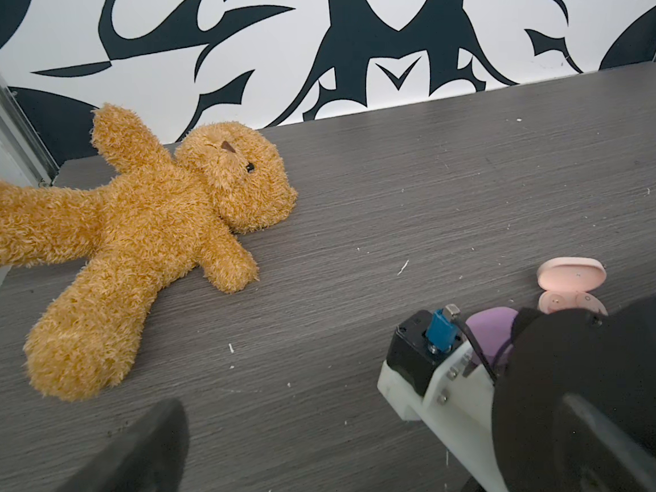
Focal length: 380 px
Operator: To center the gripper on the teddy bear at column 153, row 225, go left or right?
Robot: left
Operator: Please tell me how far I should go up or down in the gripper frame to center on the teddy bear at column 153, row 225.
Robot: 0.097 meters down
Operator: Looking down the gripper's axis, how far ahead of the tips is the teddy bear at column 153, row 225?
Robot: 0.266 meters
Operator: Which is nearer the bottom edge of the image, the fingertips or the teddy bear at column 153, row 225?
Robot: the fingertips
